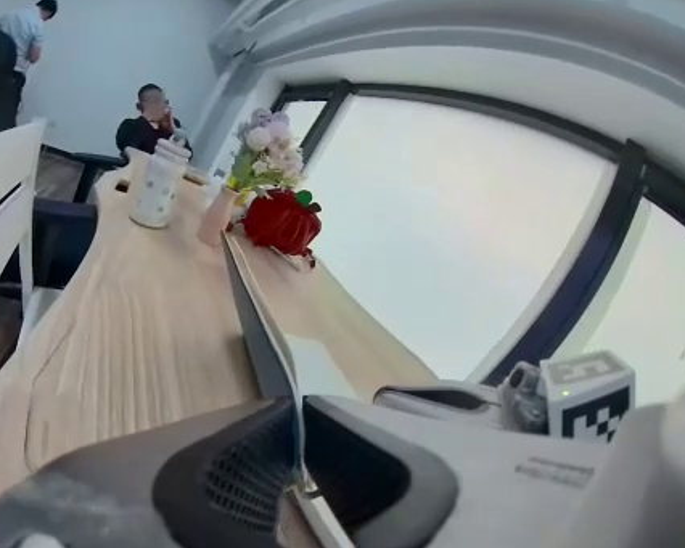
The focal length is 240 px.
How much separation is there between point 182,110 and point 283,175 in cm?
287.9

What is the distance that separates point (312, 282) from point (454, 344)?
59.4cm

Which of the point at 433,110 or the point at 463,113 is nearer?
the point at 463,113

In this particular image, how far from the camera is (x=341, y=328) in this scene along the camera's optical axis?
1.691ft

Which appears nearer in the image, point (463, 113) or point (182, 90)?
point (463, 113)

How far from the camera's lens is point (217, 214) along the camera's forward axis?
0.449m

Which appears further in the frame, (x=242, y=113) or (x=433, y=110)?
(x=242, y=113)

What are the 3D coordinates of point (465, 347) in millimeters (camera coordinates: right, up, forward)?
(454, -265, 855)

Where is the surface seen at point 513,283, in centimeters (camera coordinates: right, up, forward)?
(61.1, -3.4, 81.1)

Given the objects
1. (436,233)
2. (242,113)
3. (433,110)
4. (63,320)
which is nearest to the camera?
(63,320)

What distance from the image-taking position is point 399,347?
635 mm

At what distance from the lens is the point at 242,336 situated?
0.296m

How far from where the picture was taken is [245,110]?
184.5cm

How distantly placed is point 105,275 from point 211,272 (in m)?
0.182

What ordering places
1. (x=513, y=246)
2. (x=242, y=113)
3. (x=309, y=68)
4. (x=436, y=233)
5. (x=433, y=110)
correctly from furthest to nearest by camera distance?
(x=242, y=113)
(x=309, y=68)
(x=433, y=110)
(x=436, y=233)
(x=513, y=246)

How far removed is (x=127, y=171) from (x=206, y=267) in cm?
52.8

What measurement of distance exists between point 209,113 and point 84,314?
2.863 meters

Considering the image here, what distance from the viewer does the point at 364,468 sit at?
0.231 feet

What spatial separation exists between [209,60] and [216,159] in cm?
144.5

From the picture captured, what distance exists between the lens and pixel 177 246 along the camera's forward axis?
14.72 inches

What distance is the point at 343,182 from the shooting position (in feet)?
4.603

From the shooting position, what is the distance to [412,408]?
0.174 metres

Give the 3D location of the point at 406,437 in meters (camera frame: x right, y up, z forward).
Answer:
(0.022, -0.052, 0.070)
